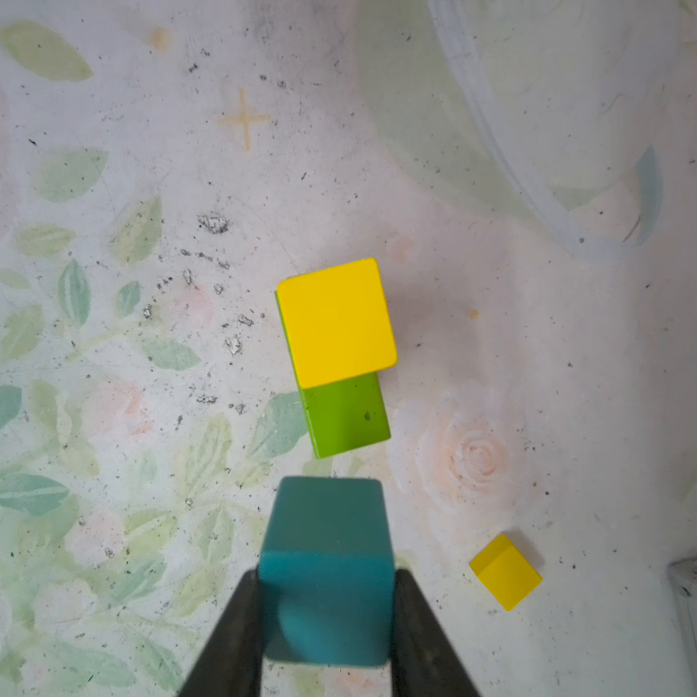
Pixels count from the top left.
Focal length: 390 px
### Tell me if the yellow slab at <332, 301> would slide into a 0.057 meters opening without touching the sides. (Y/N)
Y

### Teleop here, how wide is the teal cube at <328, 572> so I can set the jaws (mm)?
Something like 29 millimeters.

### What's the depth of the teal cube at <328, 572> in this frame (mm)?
Depth: 84 millimeters.

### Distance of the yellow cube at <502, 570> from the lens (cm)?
24.4 centimeters from the camera.

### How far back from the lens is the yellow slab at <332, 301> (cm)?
Its depth is about 11.1 centimeters.

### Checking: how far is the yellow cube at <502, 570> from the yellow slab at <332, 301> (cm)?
Just about 21.8 centimeters.

